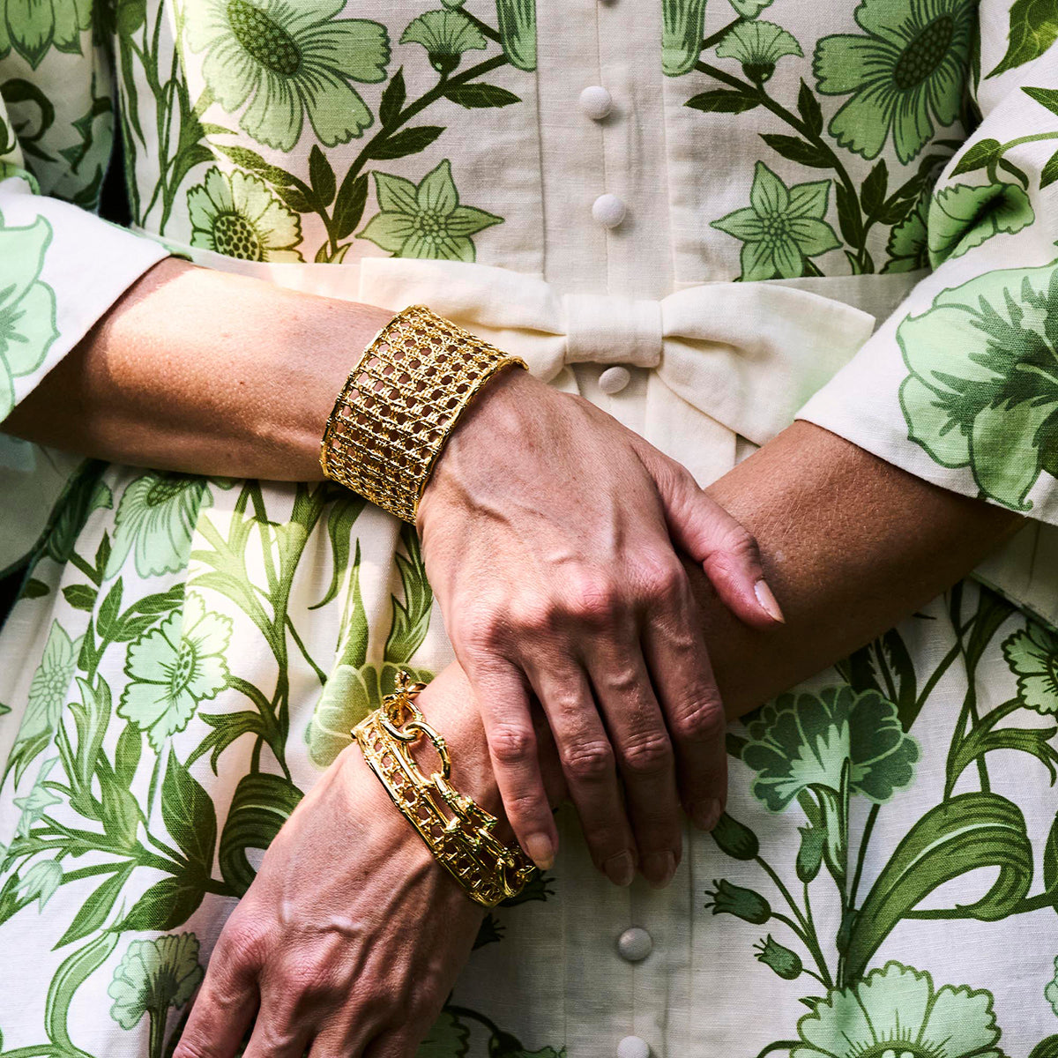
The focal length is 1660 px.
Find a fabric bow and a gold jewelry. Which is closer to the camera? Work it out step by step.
Fabric bow: at (667, 334), depth ≈ 55.2 cm
Gold jewelry: at (439, 800), depth ≈ 49.2 cm
Comparison: 49.2 < 55.2
Closer: gold jewelry
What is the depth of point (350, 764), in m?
0.508
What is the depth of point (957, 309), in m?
0.525
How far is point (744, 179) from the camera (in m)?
0.561
